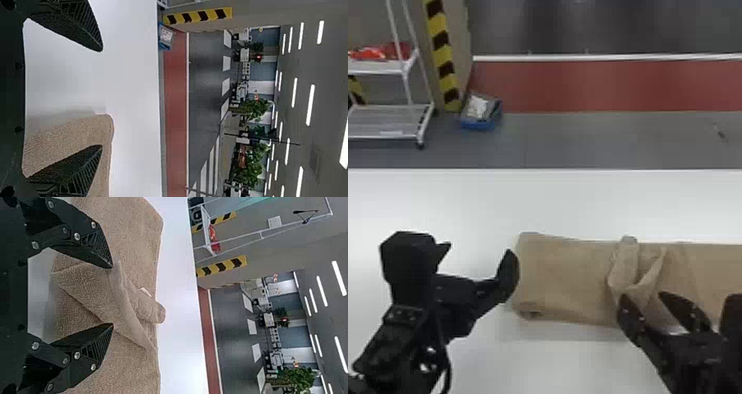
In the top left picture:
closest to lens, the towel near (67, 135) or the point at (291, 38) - the towel near (67, 135)
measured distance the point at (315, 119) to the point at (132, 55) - 6.12 meters
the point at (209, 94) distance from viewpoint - 4.89 meters
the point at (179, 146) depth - 3.13 meters
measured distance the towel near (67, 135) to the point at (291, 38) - 11.33 meters
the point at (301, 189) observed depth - 5.64 meters
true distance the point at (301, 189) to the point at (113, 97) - 7.37 meters
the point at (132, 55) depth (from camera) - 0.40 meters
